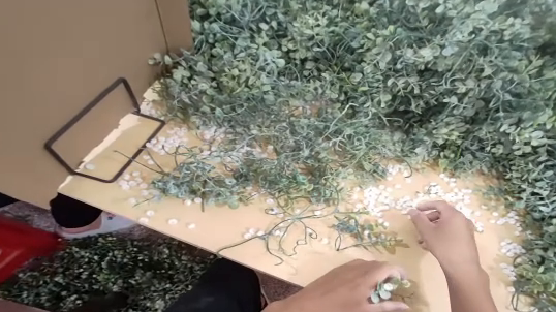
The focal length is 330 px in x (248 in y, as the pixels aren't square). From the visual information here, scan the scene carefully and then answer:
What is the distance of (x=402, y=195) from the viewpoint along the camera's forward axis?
1.626 feet

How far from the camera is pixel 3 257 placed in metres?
0.95

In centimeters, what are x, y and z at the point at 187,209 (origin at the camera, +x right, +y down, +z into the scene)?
(-11.6, 9.5, 43.4)

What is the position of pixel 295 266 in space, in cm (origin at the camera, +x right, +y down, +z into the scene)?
(2.3, 19.0, 40.0)

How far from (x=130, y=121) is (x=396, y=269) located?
1.468ft

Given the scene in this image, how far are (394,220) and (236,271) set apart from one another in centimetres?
33.2

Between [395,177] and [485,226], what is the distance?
18.0 cm

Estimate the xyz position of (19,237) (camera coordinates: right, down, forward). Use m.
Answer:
(-0.791, 0.346, 1.070)

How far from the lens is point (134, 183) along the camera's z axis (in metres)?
0.45

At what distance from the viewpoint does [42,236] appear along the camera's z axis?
1105mm

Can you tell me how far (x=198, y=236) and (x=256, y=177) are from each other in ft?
0.43

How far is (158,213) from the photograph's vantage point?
1.399 feet

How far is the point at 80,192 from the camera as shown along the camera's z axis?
0.45m

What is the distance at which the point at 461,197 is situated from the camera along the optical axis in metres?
0.51

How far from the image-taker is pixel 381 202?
0.48 meters

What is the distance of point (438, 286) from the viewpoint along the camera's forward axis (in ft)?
1.30
